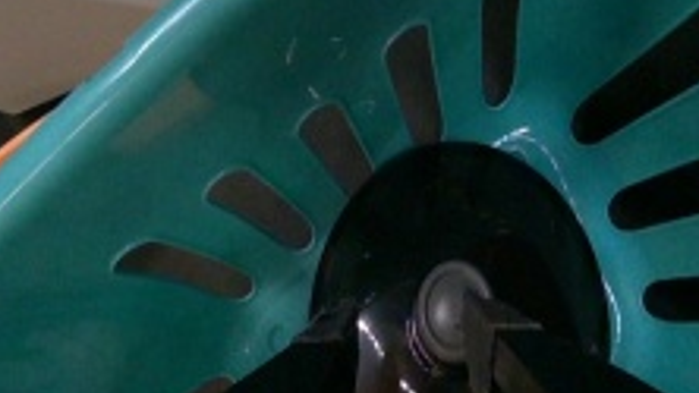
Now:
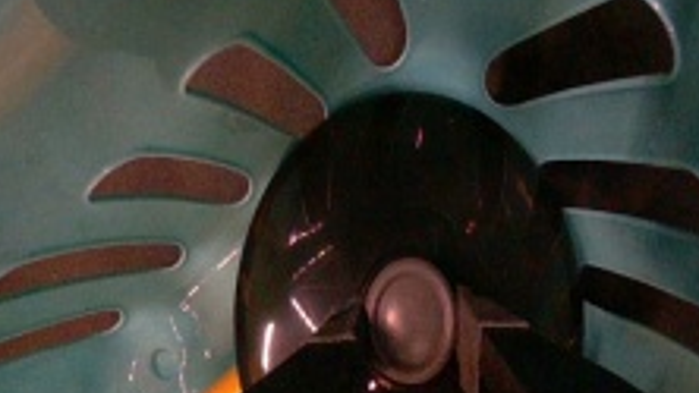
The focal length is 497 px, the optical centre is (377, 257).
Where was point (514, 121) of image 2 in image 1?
[594, 156]
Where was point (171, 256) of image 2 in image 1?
[304, 240]
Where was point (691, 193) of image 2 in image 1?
out of view
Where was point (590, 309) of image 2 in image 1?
[661, 329]
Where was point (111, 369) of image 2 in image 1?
[235, 339]
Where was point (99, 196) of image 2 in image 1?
[298, 133]
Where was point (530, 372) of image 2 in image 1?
on the gripper
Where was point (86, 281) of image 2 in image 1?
[252, 228]
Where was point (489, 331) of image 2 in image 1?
on the gripper
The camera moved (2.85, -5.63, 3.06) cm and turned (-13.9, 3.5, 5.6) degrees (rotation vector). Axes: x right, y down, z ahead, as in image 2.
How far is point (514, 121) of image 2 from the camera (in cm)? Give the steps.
Same point in image 1: (594, 156)
Lens distortion: small, but non-square pixels can throw off triangulation
Estimated depth ≈ 17.3 cm
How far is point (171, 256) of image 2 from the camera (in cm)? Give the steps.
Same point in image 1: (304, 240)
Lens distortion: small
Corrected for the turn = (304, 240) rotated by (13.9, -3.5, -5.6) degrees = (262, 124)
Shift in y = 124 − 256 = -132 px
Pixels from centre = 124 − 257 = -133 px
Depth = (focal length × move down − pixels from centre × move ahead) / shift = (497 × (-5.63) − (-133) × 3.06) / (-132) = (-2798.11 − (-406.98)) / (-132) = -2391.13 / (-132) = 18.1 cm
